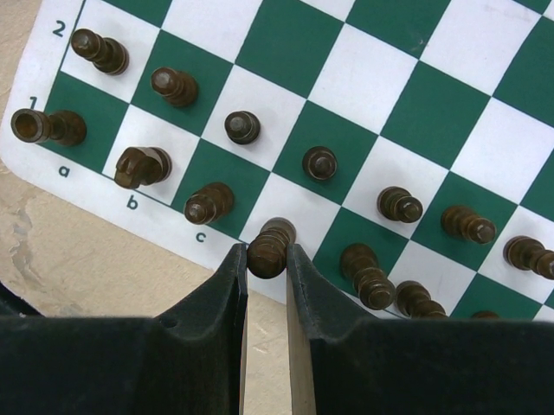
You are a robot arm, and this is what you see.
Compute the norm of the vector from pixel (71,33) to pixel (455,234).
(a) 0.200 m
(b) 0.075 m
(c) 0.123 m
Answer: a
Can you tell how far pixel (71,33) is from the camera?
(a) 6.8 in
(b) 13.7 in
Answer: a
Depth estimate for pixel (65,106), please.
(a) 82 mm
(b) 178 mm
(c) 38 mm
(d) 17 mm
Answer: b
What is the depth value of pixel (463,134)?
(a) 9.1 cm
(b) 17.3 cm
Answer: b
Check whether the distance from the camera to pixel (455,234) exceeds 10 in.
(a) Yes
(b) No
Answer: b
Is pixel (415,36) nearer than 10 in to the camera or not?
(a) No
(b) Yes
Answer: b
